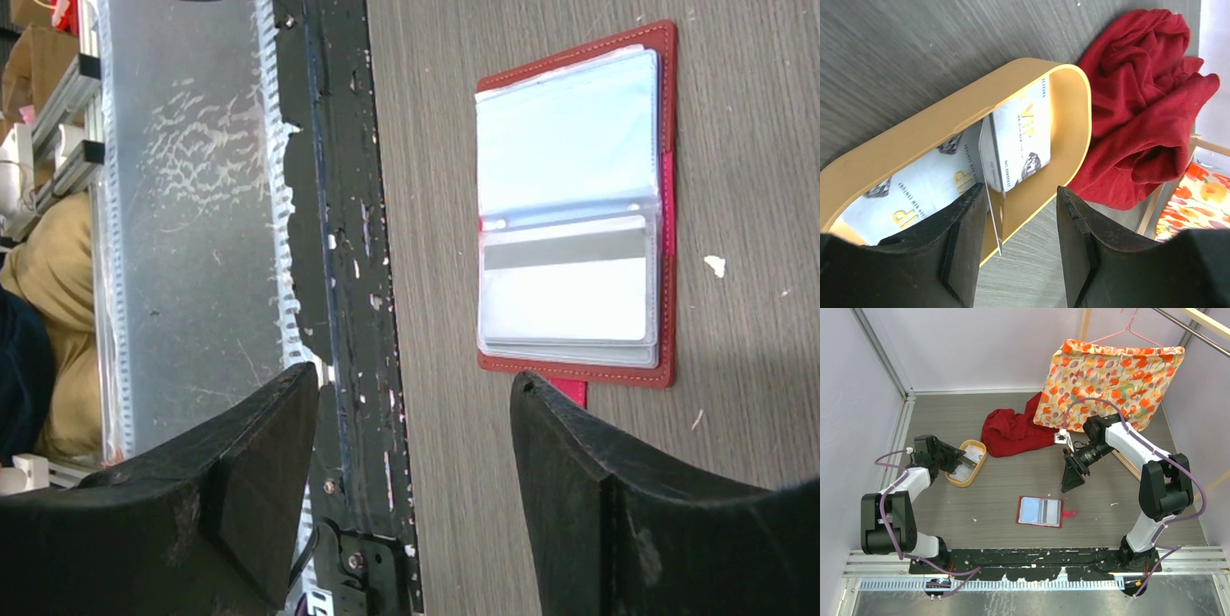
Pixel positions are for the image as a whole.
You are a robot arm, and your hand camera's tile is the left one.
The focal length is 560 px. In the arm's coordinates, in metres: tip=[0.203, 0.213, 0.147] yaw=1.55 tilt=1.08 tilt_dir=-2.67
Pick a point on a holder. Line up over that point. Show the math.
Holder: at (566, 283)
Where the gripper would land: (605, 358)
Gap right in the image ~ -0.020 m
Gap up in the image ~ 0.036 m
Image right, in the arm's axes = (cos(yaw), sin(yaw)) = (cos(1.55), sin(1.55)) = (0.021, 1.000)
Image up, in the arm's axes = (-sin(yaw), cos(yaw)) = (-1.000, 0.021)
Move = gap right * image right + gap up * image up = -0.020 * (0.021, 1.000) + 0.036 * (-1.000, 0.021) = (-0.036, -0.019) m
New position = tip + move = (0.203, 0.213) + (-0.036, -0.019) = (0.167, 0.194) m
Length of the move = sqrt((-0.036)**2 + (-0.019)**2) = 0.041 m
Already lined up (within 0.02 m)? 0.041 >= 0.02, so no
